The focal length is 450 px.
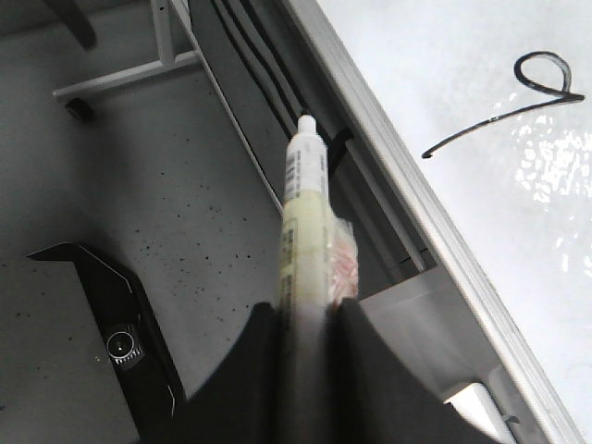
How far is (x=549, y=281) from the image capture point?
280 millimetres

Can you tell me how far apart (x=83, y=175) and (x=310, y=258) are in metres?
1.149

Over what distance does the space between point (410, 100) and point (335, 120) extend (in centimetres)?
14.8

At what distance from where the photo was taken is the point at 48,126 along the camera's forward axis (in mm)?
1156

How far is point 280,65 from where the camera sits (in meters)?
0.507

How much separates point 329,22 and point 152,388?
77.7 cm

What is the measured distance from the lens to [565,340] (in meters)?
0.279

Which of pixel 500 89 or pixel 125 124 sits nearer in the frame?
pixel 500 89

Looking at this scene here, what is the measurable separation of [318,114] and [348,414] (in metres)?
0.426

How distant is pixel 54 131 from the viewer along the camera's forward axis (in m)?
1.154

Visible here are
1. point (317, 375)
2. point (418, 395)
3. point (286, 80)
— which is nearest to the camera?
point (418, 395)

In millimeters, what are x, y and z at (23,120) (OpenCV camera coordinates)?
(-694, -230, 1148)

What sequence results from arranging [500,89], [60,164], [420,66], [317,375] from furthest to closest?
1. [60,164]
2. [420,66]
3. [500,89]
4. [317,375]

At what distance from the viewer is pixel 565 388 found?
282 millimetres

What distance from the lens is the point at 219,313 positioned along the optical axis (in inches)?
42.19

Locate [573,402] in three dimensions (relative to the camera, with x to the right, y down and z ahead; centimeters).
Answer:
(16.8, 11.7, 28.0)

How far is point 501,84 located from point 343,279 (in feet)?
0.711

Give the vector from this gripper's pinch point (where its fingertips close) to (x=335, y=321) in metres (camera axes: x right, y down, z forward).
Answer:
(0.007, -0.007, -0.016)

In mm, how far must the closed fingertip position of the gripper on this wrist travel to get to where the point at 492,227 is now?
219

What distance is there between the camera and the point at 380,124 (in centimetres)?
32.8

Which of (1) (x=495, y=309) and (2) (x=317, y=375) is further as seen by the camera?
(1) (x=495, y=309)

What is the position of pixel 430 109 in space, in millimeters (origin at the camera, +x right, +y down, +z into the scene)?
(89, -70, 309)

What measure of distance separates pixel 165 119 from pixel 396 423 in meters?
1.238

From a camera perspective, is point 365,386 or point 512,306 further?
point 512,306

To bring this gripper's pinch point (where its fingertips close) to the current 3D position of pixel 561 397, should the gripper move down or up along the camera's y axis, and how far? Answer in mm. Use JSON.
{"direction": "down", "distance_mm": 83}

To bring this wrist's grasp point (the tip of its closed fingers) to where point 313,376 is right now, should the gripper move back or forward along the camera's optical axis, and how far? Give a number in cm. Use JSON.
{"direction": "back", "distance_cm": 2.2}

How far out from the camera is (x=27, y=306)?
643 mm
